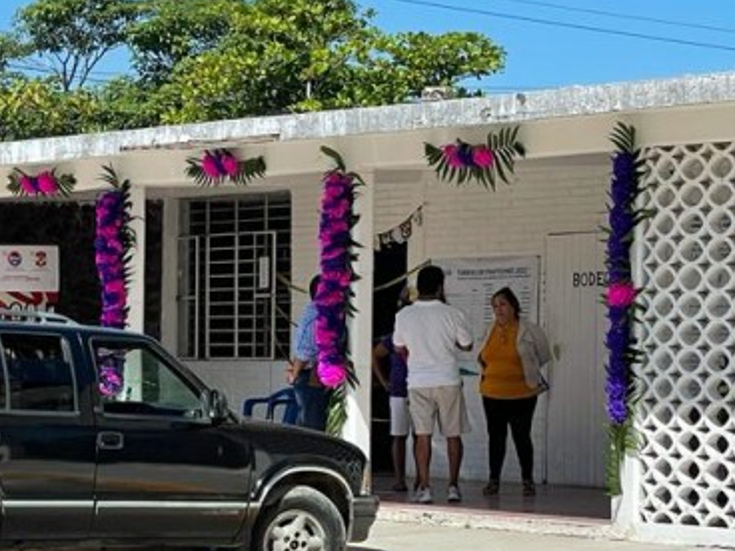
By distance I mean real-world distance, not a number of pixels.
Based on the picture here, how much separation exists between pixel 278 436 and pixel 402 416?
6.12m

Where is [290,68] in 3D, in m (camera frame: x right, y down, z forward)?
(-1.57, -4.23, 45.03)

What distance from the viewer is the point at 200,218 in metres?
23.7

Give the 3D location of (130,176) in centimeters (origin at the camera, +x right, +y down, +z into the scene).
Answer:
(-214, -89, 1981)

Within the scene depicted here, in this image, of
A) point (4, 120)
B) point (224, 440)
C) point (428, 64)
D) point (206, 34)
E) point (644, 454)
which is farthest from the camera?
point (206, 34)

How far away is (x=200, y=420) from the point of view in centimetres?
1267

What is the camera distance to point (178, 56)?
193 feet

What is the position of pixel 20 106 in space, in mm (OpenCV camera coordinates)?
(-6110, -2969, 38793)

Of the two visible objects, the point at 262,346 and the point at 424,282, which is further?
the point at 262,346

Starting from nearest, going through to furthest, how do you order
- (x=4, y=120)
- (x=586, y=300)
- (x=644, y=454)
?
1. (x=644, y=454)
2. (x=586, y=300)
3. (x=4, y=120)

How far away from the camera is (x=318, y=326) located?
1778cm

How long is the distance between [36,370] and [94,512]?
0.85 m

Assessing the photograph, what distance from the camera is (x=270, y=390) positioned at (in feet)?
74.8

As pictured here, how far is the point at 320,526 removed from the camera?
13.2 metres

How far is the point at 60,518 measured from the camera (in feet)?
39.3

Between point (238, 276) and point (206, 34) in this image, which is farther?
point (206, 34)

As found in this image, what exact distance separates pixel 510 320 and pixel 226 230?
5771 mm

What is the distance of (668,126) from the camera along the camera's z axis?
1538cm

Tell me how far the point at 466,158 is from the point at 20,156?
512cm

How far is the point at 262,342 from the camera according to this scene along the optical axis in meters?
22.9

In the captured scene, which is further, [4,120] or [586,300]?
[4,120]

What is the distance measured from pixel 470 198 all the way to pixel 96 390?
909 centimetres

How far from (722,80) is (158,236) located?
10.9 metres
